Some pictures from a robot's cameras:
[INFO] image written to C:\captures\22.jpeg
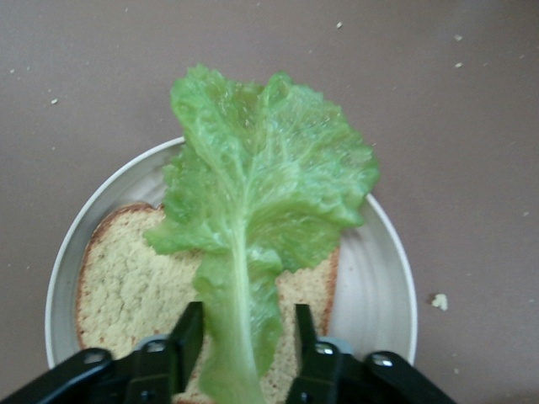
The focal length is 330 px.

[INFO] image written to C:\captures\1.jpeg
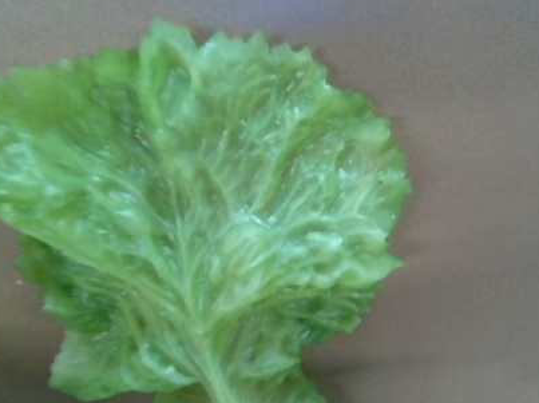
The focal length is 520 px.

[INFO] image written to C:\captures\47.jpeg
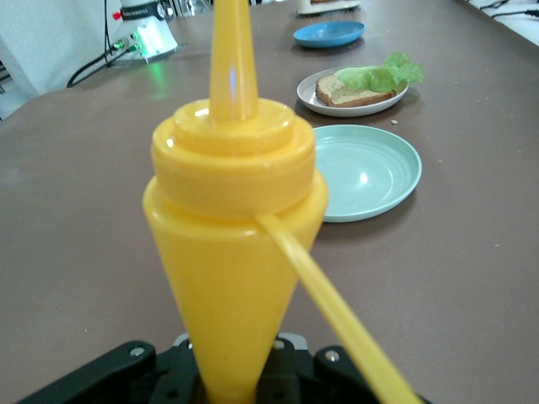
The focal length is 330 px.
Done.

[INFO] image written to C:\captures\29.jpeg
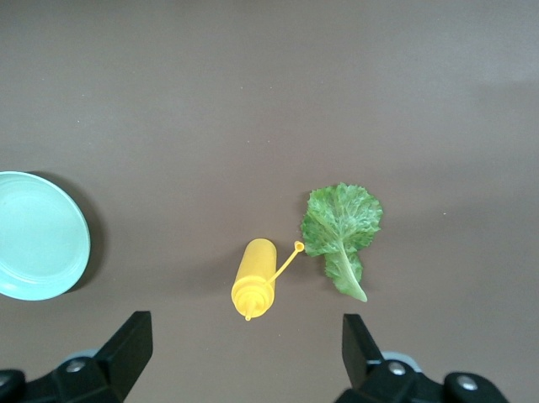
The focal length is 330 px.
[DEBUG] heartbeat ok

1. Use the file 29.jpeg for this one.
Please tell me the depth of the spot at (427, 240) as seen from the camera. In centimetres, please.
approximately 48.2 cm
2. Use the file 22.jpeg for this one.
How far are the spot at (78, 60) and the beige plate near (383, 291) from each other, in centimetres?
approximately 25.3 cm
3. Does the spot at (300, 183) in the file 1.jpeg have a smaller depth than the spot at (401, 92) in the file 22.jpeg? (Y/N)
Y
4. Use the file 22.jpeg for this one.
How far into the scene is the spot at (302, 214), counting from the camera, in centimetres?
approximately 16.4 cm
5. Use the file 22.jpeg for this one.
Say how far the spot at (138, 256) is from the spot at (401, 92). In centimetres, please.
approximately 19.4 cm
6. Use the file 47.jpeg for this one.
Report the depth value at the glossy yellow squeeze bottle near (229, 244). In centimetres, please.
approximately 6.4 cm
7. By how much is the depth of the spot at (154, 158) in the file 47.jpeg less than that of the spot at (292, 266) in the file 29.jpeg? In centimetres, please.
42.9 cm
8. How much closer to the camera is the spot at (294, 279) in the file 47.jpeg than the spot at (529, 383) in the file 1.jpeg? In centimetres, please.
9.0 cm
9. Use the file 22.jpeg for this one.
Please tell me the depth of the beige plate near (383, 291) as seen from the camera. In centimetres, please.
approximately 18.2 cm
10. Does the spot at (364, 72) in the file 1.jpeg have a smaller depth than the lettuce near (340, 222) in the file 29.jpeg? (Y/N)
Y
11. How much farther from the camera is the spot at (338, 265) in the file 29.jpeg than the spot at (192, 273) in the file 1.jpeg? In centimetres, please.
32.7 cm
